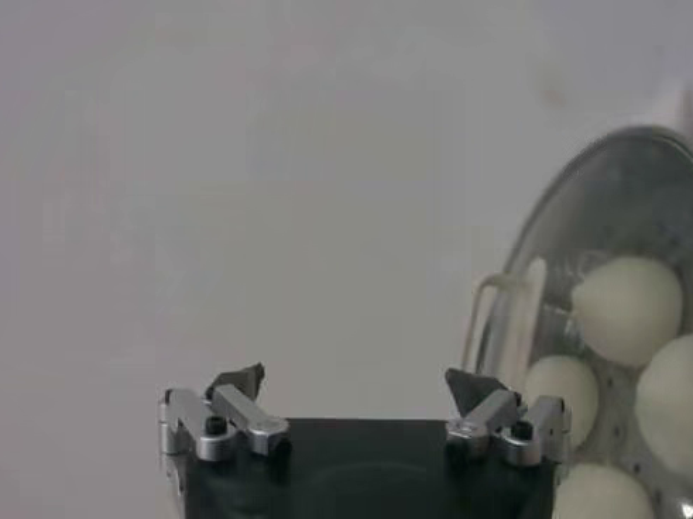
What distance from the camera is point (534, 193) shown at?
2.073 feet

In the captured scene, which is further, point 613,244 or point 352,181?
point 352,181

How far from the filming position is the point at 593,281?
1.141 feet

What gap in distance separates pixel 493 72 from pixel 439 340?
376 millimetres

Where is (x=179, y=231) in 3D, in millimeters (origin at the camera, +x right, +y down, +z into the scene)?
(-225, -37, 623)

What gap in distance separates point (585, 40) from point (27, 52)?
0.778 metres

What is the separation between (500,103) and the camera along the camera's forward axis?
2.119 ft

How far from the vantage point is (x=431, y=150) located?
0.637 m

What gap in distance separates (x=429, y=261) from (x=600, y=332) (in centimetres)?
29.5

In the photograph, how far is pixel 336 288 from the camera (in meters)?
0.618

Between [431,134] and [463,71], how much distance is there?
103 mm

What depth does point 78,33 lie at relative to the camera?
63.8 centimetres

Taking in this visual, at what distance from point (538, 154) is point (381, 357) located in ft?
1.135

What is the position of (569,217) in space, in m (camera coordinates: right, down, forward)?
(0.182, -0.034, 0.383)

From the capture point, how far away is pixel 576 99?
0.649 metres

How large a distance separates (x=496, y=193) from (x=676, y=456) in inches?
16.74

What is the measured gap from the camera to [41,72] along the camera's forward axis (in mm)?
633

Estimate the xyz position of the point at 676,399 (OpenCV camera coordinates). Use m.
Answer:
(0.178, 0.076, 0.252)

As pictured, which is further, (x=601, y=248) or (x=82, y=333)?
(x=82, y=333)

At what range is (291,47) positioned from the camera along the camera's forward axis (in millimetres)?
651

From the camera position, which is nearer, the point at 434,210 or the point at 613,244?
the point at 613,244
